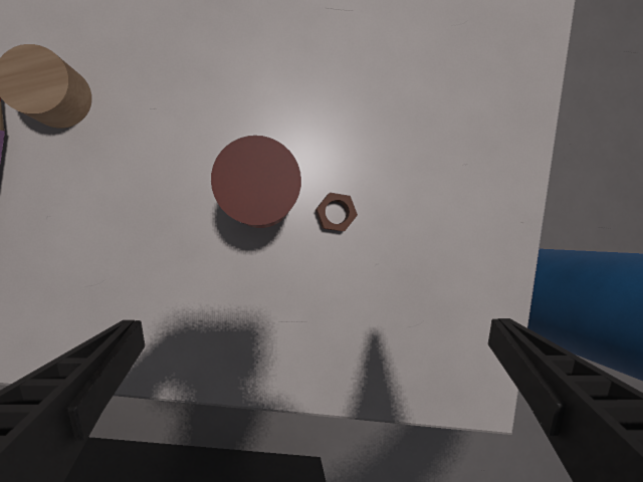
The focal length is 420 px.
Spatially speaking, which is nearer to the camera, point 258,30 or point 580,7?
point 258,30

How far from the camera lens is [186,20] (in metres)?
0.223

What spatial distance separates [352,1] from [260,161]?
128 mm

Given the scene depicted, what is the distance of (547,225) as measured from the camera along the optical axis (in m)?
0.922

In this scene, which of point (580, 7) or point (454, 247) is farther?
point (580, 7)

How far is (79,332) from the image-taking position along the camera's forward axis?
21.8cm

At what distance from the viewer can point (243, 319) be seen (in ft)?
0.748

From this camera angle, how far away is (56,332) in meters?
0.217

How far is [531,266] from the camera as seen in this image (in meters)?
0.248

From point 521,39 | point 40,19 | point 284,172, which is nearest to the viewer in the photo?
point 284,172

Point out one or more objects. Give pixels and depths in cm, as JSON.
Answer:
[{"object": "nut", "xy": [347, 205], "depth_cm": 22.5}, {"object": "cylinder", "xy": [256, 181], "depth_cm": 16.6}]

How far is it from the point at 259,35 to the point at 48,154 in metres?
0.126

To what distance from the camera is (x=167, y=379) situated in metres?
0.224

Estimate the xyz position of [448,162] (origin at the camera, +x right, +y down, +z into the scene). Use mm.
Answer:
(73, -45, 241)

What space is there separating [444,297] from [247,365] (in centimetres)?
11.7

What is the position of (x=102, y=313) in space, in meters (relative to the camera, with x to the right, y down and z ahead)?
(-0.114, 0.038, 0.219)

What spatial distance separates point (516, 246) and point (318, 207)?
12.0 centimetres

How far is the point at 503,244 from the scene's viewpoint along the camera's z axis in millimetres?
246
